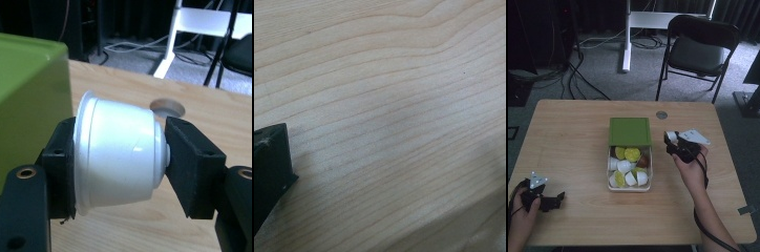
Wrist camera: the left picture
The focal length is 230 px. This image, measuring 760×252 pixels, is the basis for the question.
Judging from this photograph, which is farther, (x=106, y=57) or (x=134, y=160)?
(x=106, y=57)

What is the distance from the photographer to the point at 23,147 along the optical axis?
0.476 feet

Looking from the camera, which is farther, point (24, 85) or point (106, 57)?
point (106, 57)

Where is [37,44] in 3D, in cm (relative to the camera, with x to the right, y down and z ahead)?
(-7.1, -6.5, 17.5)

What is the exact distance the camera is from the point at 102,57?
190.7cm

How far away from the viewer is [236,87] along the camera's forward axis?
5.144 feet

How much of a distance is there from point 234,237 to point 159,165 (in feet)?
0.102

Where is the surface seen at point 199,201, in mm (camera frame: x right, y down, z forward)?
(23, 24, 77)

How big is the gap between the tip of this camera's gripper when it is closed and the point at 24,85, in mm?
67

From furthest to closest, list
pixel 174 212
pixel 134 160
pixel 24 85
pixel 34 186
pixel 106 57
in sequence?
pixel 106 57 > pixel 174 212 > pixel 24 85 > pixel 134 160 > pixel 34 186

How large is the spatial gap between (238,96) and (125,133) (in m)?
0.348

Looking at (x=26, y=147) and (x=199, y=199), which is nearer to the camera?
(x=199, y=199)

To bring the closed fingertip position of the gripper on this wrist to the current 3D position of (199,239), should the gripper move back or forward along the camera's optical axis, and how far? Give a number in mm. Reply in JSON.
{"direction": "forward", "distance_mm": 86}

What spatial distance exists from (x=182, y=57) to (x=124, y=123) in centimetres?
205.0

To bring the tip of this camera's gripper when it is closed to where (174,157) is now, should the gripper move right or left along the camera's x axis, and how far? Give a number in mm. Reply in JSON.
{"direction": "right", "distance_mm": 22}

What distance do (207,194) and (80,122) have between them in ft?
0.160

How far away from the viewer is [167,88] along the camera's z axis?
15.05 inches

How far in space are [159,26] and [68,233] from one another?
2.129 metres

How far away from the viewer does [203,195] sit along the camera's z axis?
76 millimetres

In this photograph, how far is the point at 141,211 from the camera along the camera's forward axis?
0.212 metres

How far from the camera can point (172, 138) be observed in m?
0.092

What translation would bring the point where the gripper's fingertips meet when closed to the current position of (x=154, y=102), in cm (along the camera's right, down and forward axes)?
(4.6, -4.2, 23.9)

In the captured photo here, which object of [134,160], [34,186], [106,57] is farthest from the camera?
[106,57]

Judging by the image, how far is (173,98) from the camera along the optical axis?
14.26 inches

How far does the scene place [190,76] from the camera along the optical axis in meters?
1.748

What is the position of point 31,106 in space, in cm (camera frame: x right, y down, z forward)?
(-6.2, -1.3, 14.4)

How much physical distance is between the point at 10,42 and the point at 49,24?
128.4cm
